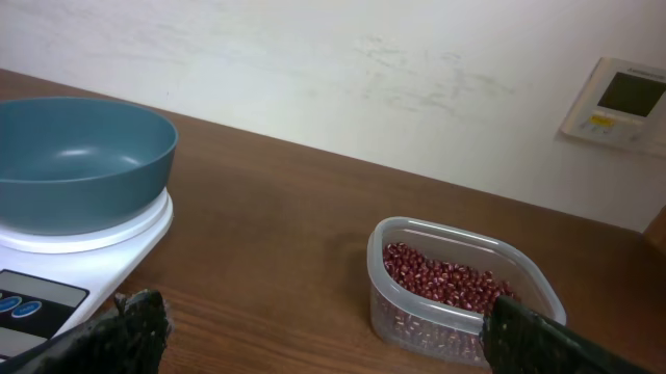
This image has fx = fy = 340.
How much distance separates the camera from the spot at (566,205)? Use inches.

It's roughly 24.6 in from the lens.

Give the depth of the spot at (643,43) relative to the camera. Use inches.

Depth: 19.4 in.

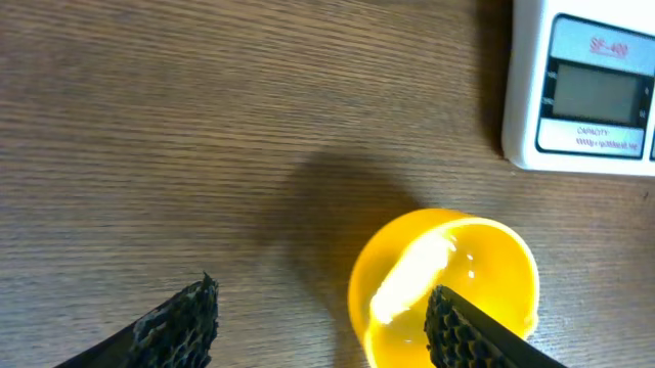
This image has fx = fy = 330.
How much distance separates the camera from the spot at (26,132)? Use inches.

It's roughly 3.8 in from the lens.

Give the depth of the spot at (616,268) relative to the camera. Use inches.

Depth: 6.9 in.

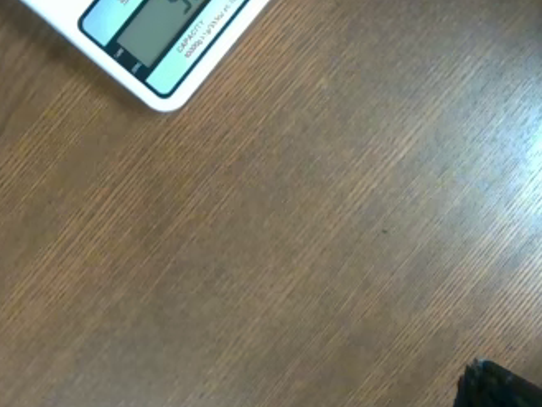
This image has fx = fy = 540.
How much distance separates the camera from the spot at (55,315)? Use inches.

It's roughly 10.5 in from the lens.

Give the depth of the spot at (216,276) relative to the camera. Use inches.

Depth: 11.0 in.

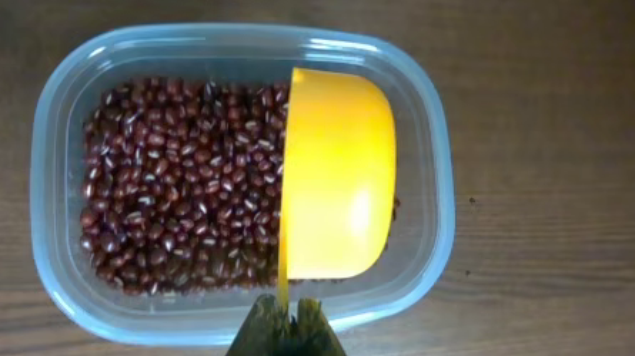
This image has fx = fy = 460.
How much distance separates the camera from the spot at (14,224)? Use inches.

It's roughly 8.3 in from the lens.

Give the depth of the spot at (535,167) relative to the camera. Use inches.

Depth: 11.9 in.

